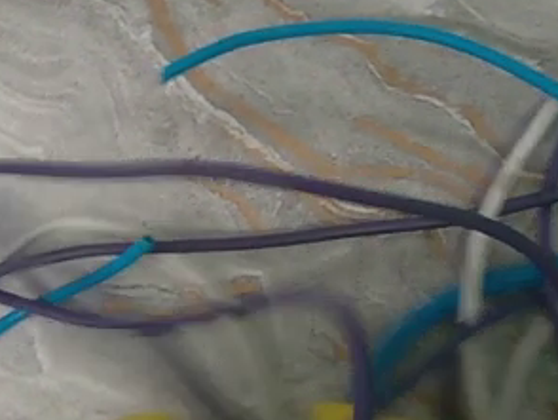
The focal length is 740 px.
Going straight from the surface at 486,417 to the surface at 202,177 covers 5.0 centimetres.
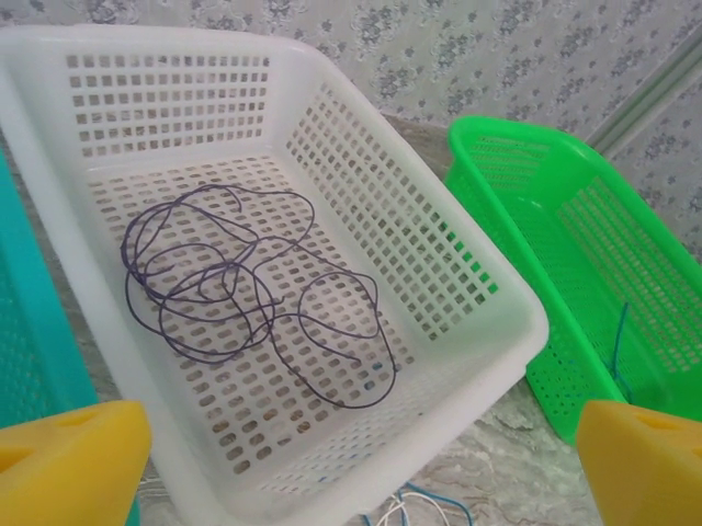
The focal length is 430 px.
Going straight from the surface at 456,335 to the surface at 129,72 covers 32.4 centimetres.
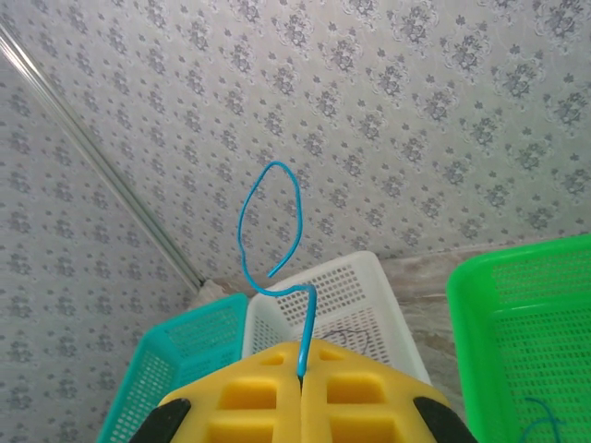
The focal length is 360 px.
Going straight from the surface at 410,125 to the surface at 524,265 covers 28.3 centimetres.
